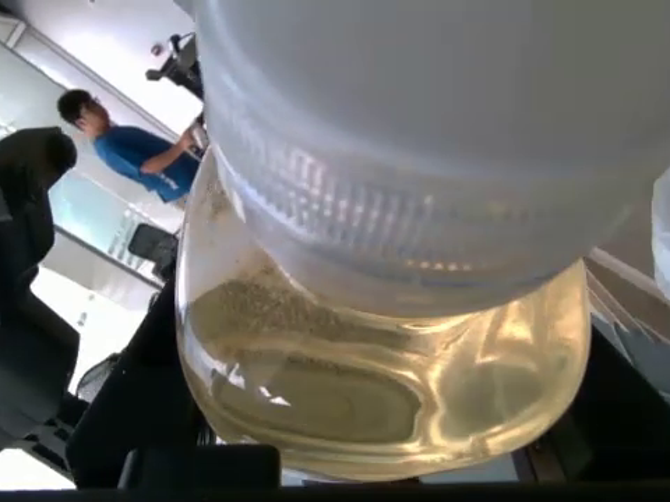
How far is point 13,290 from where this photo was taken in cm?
24.3

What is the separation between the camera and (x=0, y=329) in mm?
246

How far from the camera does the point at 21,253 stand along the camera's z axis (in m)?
0.237

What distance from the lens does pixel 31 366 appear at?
10.34 inches

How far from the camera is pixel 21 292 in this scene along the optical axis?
0.249m

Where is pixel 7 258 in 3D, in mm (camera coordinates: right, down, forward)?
(-176, 4, 231)

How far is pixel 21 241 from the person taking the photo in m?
0.234

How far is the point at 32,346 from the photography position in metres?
0.262

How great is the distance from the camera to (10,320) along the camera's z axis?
0.249 meters

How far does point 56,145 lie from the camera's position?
0.858 feet
